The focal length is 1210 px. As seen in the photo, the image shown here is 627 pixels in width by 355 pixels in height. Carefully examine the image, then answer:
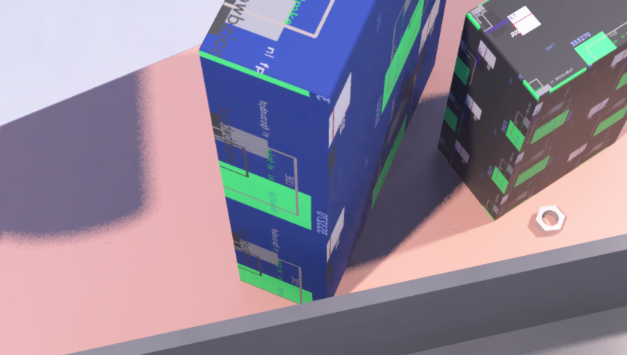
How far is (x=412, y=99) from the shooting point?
29.97 inches

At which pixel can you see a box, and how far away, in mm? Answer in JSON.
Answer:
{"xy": [534, 95], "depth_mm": 613}

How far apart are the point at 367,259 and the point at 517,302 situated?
4.48 inches

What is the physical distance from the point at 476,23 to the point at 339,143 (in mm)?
131

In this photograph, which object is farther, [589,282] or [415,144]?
[415,144]

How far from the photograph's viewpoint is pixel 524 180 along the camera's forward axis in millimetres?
726

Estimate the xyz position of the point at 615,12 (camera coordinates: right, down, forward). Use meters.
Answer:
(0.157, -0.086, 0.630)

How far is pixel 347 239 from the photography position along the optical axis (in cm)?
70.3

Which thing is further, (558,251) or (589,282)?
(589,282)

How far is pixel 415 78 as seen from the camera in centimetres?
73.3

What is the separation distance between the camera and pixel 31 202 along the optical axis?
0.772 metres

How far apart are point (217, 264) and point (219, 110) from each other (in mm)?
239

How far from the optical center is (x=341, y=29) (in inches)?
19.25

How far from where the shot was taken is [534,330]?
0.734 metres

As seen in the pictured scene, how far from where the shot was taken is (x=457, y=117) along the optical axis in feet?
2.373

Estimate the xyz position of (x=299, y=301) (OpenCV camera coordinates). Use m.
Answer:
(-0.009, 0.075, 0.737)

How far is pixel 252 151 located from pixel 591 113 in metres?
0.233
